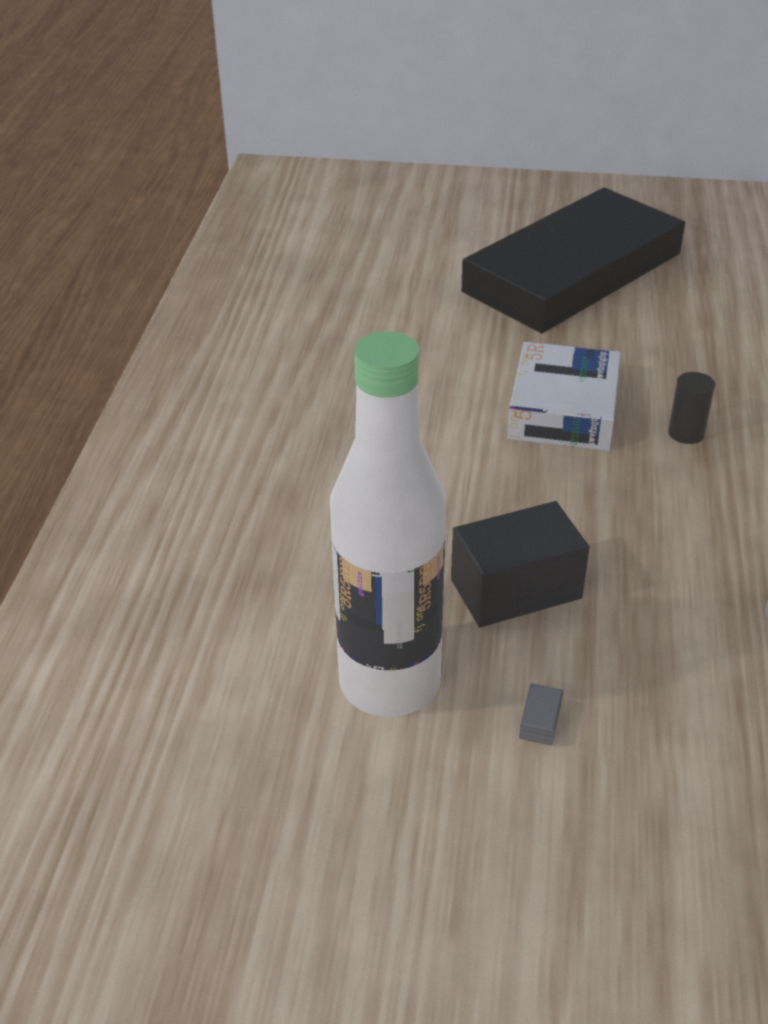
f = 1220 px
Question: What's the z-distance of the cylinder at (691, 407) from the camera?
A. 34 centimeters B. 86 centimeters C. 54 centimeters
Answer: B

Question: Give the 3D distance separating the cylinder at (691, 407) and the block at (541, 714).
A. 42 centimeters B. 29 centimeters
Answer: B

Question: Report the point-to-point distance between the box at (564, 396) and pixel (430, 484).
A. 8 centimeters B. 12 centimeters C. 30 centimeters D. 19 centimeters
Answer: C

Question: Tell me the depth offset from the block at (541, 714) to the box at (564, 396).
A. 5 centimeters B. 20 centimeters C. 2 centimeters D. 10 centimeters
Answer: B

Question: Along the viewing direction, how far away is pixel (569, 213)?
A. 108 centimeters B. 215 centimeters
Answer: A

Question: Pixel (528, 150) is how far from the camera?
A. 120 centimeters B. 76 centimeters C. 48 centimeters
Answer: A

